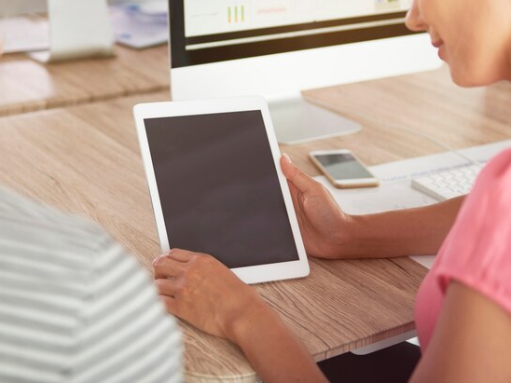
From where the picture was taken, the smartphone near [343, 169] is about six feet away.
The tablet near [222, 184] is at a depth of six feet.
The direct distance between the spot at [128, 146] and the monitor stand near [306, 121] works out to one foot.
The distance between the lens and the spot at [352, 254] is six feet.
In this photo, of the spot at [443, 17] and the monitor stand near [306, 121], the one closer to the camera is the spot at [443, 17].
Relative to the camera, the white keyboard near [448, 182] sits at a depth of six feet.
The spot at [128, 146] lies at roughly seven feet from the camera.
